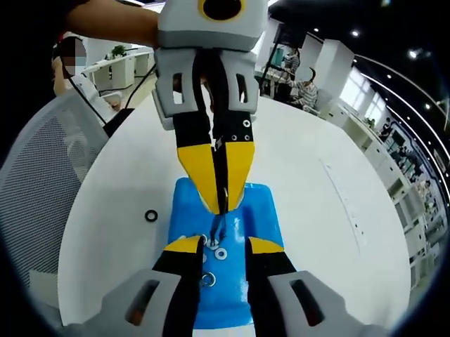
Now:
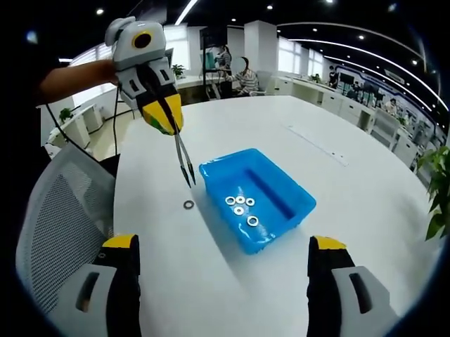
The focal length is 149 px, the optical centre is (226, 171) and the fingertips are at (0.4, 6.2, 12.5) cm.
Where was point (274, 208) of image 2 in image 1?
[242, 279]
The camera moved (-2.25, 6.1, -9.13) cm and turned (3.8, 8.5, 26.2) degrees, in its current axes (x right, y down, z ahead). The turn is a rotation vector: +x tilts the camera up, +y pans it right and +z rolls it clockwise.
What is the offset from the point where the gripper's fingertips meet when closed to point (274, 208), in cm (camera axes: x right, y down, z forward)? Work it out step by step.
Match in image 1: (242, 279)
Lens distortion: too large to triangulate
Depth by eye: about 24.3 cm
Right of the camera: about 8.4 cm
Down from the camera: about 6.3 cm
From the fingertips = (right, down, depth) - fingertips = (8.4, 6.3, 24.3) - (0.4, 6.2, 12.5) = (8.0, 0.1, 11.8) cm
Would the fingertips close on that exact spot? no
